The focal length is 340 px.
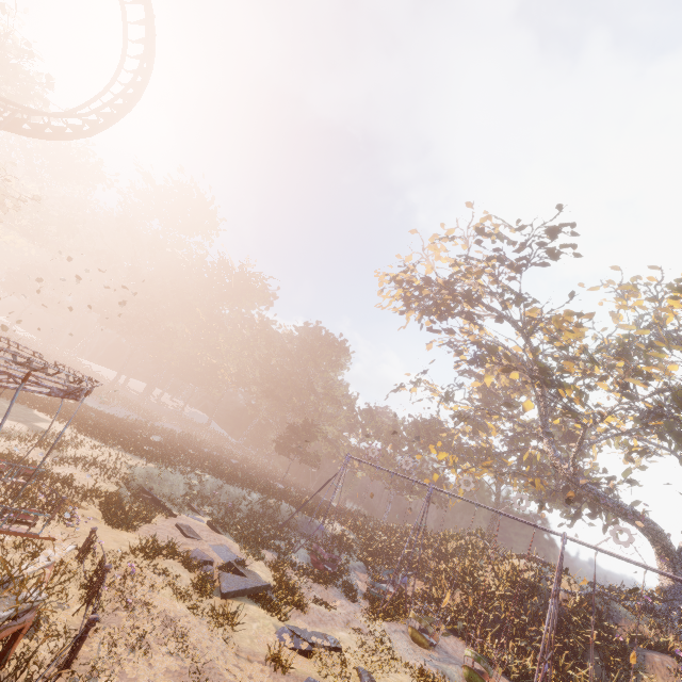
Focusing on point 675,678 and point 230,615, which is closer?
point 230,615

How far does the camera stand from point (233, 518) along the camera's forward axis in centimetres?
2097

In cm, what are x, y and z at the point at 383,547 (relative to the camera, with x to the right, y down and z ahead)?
(346, 1697, 2806)

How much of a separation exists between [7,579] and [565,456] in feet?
185

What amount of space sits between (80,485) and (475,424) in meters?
43.1

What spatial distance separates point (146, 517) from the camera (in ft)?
46.6

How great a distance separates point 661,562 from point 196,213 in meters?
74.9

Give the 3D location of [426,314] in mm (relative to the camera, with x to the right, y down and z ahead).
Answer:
(6859, -2088, 27266)

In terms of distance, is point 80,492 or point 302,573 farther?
point 302,573

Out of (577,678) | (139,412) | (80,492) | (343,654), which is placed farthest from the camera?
(139,412)

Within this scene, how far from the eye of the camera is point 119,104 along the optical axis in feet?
59.2

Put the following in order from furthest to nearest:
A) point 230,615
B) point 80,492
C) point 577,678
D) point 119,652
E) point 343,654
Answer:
point 577,678, point 80,492, point 343,654, point 230,615, point 119,652

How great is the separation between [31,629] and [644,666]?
23960 millimetres

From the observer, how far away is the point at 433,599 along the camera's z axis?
754 inches

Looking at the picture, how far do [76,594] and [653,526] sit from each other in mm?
30475

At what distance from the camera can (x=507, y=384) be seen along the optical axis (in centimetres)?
5094

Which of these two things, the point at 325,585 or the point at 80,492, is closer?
the point at 80,492

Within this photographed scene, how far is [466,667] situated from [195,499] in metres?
16.0

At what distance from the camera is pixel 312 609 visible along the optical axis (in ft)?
42.2

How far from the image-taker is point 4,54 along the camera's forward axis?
20766 millimetres

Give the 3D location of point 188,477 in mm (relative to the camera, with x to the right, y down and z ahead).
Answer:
(-9655, 8646, 21531)

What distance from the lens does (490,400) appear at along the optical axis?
53875 millimetres

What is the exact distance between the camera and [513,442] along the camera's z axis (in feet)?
167
